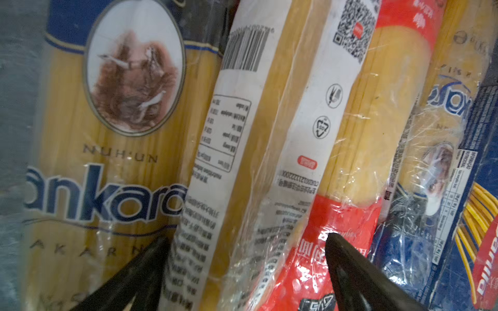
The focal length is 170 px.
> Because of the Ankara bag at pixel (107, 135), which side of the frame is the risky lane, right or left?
left
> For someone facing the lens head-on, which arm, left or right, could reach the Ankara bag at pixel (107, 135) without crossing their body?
right
